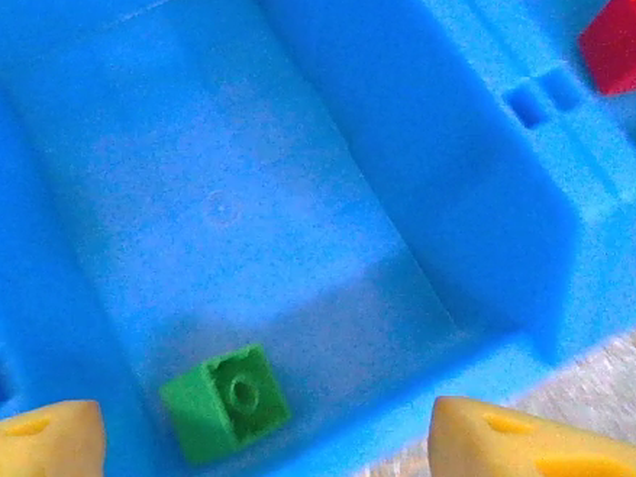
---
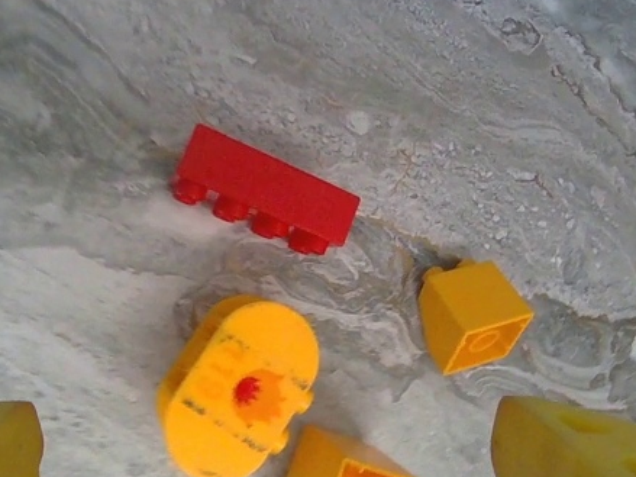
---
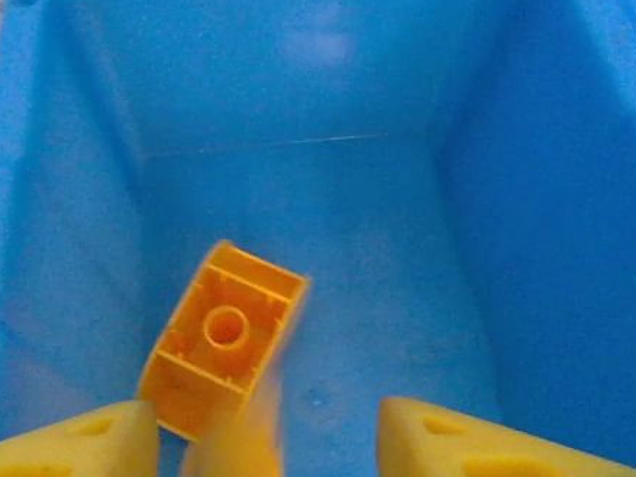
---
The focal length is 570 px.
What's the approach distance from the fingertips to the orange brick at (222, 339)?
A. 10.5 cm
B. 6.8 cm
B
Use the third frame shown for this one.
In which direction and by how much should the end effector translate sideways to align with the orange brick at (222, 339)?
Left: 1.2 cm
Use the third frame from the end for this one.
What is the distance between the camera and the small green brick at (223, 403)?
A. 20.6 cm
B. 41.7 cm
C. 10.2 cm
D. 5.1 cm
A
